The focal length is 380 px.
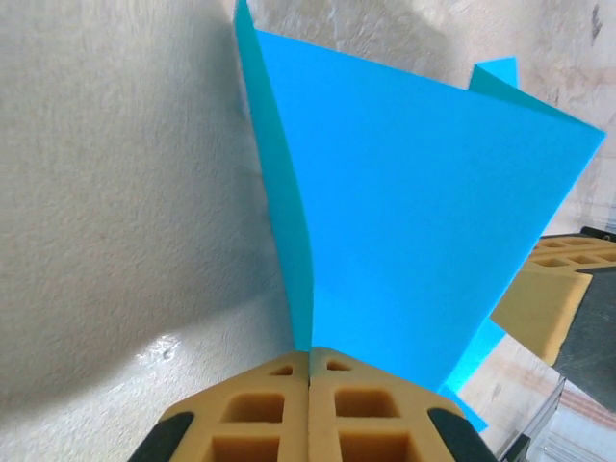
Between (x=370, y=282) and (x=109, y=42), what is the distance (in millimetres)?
86

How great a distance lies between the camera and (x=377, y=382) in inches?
2.85

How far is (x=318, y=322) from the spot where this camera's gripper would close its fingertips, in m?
0.019

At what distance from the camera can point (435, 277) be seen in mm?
112

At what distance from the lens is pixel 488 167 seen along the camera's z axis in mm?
104

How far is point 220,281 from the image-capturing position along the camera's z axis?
0.343 feet

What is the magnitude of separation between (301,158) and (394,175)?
2.6 centimetres

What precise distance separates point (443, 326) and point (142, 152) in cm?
9.9

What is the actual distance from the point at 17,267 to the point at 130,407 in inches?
1.83

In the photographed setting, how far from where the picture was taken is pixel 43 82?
0.067 metres

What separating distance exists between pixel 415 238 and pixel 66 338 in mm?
91

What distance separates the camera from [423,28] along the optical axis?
0.138 meters

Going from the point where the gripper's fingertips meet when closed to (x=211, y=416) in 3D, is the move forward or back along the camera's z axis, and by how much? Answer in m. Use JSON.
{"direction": "back", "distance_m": 0.031}

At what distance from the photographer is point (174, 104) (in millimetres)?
84

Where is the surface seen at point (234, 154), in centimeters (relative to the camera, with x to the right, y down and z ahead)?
(-1.8, -1.9, 9.7)

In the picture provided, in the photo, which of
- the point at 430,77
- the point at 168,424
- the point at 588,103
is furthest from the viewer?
the point at 588,103

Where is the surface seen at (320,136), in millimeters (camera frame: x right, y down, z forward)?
(4, -25, 100)

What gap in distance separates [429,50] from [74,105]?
126mm

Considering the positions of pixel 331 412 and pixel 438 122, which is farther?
pixel 438 122

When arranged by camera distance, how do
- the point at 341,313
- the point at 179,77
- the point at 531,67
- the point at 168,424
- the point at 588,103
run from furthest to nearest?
the point at 588,103 > the point at 531,67 > the point at 341,313 > the point at 179,77 > the point at 168,424

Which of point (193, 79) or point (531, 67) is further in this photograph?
point (531, 67)

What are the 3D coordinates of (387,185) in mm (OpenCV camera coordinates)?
(23, -12, 105)

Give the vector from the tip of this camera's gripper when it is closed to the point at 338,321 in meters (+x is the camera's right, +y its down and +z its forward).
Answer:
(0.009, -0.006, 0.018)

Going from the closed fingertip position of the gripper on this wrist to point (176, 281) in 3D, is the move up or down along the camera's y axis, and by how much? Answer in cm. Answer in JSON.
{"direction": "up", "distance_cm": 2.1}

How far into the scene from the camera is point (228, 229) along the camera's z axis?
0.334 ft

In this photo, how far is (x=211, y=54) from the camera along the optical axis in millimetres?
87

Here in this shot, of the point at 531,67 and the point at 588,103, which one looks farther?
the point at 588,103
